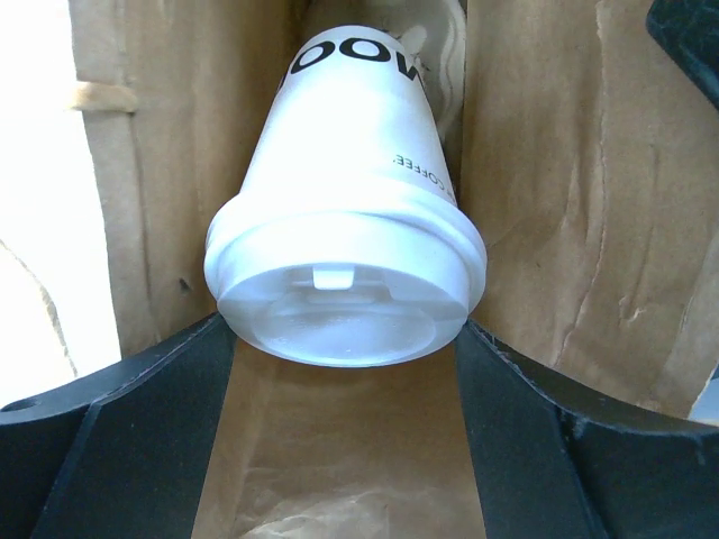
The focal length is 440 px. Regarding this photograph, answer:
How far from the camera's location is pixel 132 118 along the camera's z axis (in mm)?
104

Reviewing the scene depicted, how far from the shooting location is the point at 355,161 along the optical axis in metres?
0.12

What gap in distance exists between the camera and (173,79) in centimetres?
11.9

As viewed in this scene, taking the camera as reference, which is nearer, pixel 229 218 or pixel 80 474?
pixel 80 474

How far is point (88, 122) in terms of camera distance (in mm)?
92

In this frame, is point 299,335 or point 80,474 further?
point 299,335

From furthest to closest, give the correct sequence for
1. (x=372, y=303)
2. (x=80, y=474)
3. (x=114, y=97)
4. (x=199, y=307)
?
1. (x=199, y=307)
2. (x=372, y=303)
3. (x=114, y=97)
4. (x=80, y=474)

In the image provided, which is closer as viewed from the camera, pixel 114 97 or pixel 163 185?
pixel 114 97

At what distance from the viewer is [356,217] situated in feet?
0.34

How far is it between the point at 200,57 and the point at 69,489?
11.9cm

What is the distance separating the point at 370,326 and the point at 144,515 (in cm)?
7.1

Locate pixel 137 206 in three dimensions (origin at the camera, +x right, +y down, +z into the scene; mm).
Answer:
(-54, -17, 109)

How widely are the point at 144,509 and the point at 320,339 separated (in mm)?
64

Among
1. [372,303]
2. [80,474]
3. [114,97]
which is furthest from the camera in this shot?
[372,303]

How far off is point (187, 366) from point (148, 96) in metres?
0.07

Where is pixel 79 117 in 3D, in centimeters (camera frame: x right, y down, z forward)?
(-5.8, -3.3, 9.1)

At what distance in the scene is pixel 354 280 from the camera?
0.11 m

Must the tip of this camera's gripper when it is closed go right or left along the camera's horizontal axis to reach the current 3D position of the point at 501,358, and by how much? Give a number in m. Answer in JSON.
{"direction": "right", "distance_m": 0.039}

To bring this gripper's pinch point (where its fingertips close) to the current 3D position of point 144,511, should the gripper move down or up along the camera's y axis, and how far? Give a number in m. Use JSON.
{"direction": "down", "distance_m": 0.031}

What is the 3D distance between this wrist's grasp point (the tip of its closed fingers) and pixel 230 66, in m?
0.10

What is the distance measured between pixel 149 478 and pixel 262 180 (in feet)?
0.26

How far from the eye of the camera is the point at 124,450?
80mm

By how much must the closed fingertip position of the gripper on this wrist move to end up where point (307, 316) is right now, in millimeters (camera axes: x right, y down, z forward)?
(-9, -5, -24)

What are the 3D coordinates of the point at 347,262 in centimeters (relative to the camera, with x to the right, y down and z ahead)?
(-0.2, -0.3, 10.0)

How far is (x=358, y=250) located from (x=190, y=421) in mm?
61

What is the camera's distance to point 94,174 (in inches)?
3.75

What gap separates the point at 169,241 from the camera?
124mm
